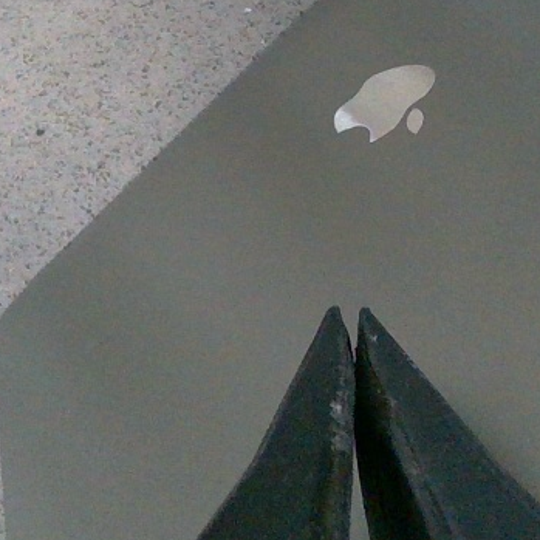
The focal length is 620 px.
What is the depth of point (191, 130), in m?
0.269
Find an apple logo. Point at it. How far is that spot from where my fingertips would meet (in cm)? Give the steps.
Where the fingertips would meet: at (336, 332), depth ≈ 10.2 cm
Apple logo: at (384, 102), depth ≈ 25.1 cm
Ahead = object depth - fingertip depth = 25.1 - 10.2 = 14.9 cm
Right of the fingertips ≈ 3.2 cm
Down from the fingertips ≈ -6.2 cm
Total distance = sqrt(ahead^2 + right^2 + down^2) = sqrt(14.9^2 + 3.2^2 + (-6.2)^2) = 16.5 cm
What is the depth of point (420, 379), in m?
0.080
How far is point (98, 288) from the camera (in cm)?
25.0
